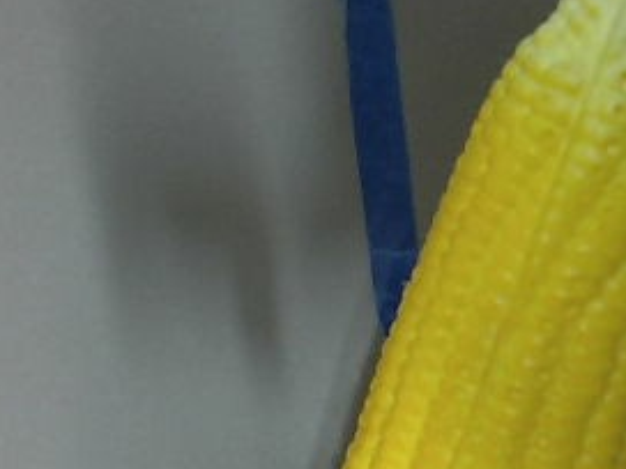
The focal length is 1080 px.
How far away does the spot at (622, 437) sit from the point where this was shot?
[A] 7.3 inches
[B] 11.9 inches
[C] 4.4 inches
[A]
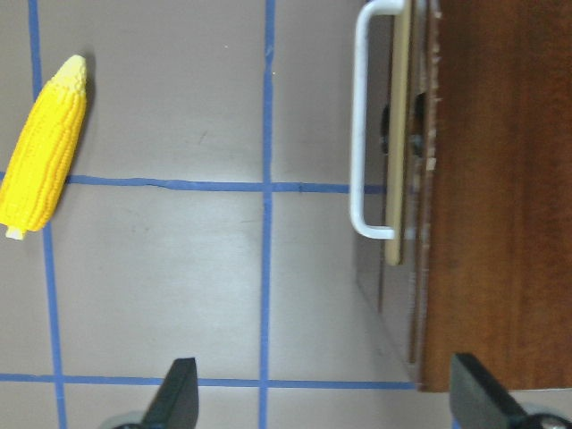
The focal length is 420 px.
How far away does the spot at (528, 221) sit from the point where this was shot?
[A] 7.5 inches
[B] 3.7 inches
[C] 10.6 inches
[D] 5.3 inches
[C]
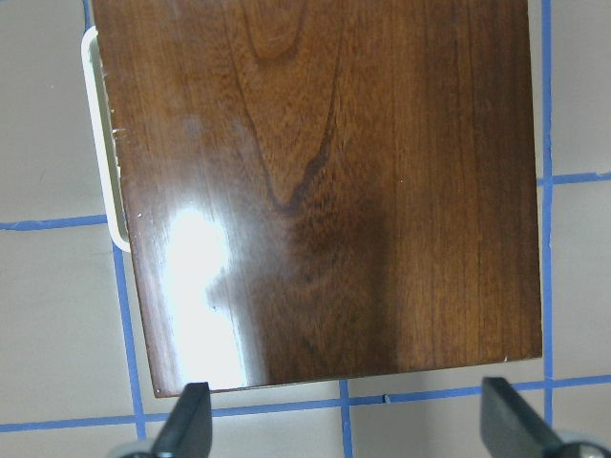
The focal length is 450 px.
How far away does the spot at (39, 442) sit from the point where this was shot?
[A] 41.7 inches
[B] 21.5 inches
[B]
